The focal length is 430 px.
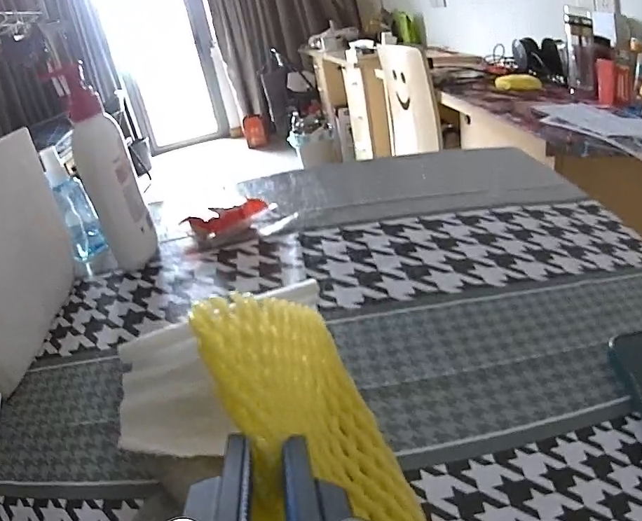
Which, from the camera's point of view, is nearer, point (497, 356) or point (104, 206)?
point (497, 356)

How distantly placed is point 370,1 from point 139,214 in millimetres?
3059

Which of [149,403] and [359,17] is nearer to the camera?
[149,403]

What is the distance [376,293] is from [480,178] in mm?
227

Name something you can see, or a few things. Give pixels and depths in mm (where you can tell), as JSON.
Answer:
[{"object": "table", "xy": [509, 308], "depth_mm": 250}, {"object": "yellow foam net", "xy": [300, 386]}]

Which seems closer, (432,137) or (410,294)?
(410,294)

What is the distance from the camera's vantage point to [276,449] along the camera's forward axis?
10.9 centimetres

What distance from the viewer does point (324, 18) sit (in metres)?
3.08

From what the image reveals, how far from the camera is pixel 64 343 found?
0.28 metres

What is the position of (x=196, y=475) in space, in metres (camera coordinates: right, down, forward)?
(-0.052, 0.090, 0.160)

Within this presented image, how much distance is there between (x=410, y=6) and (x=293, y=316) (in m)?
2.48

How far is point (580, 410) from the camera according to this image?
0.586ft

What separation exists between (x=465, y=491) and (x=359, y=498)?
74mm

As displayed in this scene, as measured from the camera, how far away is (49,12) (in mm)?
2546

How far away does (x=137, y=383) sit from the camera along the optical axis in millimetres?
191

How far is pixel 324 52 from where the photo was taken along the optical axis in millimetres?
2283

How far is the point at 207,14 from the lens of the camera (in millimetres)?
3045

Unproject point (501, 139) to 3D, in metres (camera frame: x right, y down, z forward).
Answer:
(0.312, -0.218, 0.679)
